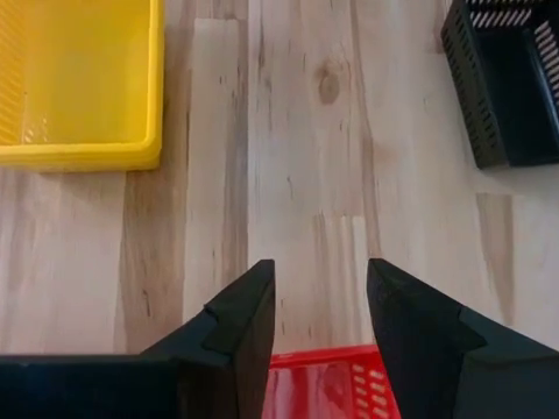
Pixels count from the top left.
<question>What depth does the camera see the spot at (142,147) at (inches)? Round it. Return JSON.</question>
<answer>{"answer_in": 8}</answer>
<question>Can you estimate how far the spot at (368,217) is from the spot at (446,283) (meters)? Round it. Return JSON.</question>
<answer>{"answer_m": 0.08}</answer>
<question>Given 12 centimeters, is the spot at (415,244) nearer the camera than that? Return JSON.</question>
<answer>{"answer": false}</answer>
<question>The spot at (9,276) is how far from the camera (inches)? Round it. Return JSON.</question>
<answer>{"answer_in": 10}</answer>
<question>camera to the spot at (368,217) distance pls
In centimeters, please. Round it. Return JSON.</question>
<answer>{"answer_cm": 29}</answer>
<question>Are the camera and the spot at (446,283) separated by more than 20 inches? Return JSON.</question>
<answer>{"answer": false}</answer>
